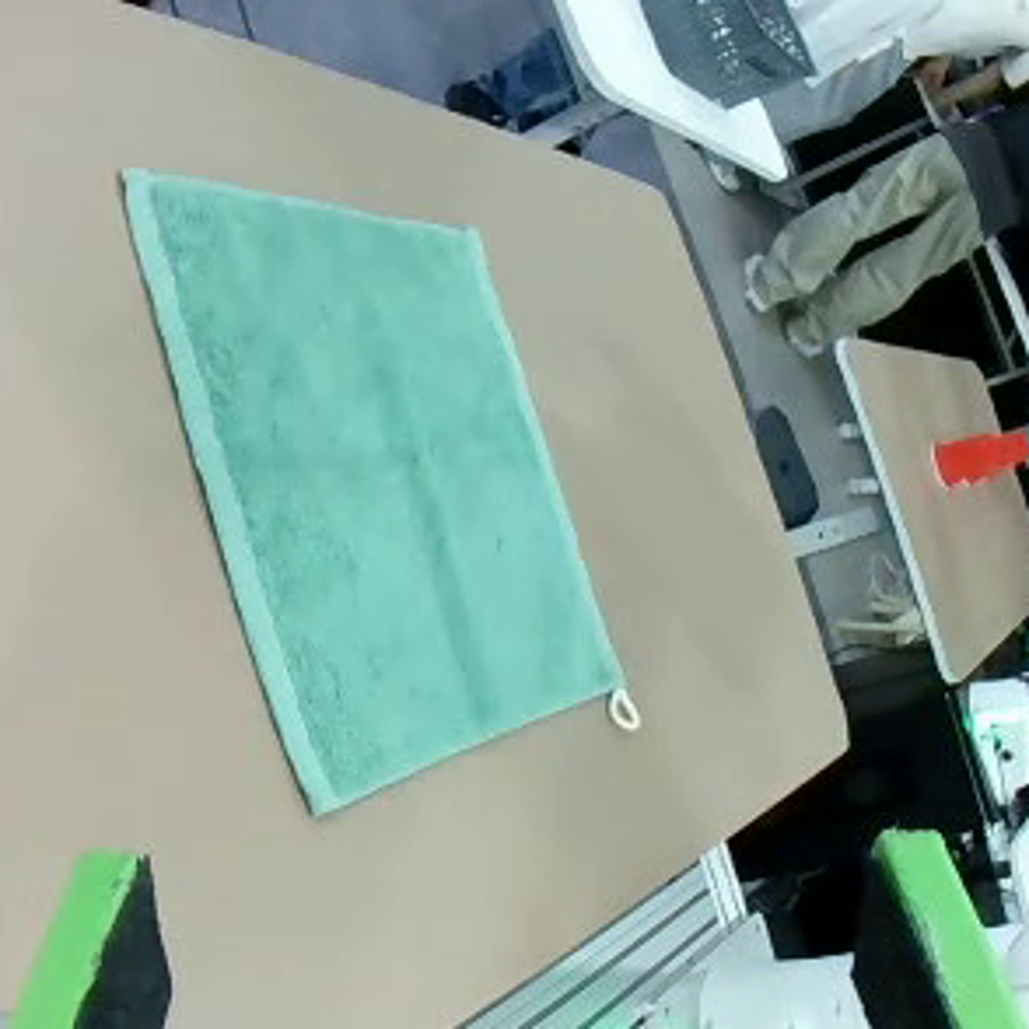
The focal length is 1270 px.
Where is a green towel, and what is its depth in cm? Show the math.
Pixel: (418, 607)
Edges: (287, 200), (463, 746)
Span in pixels = sqrt((463 - 287)^2 + (746 - 200)^2) = 574 px
Actual span: about 33.5 cm
Depth = focal length * actual span / span in pixels = 1270 * 33.5 / 574 = 74.1 cm
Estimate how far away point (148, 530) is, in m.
0.565
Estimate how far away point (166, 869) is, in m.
0.510
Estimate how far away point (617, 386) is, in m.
1.021
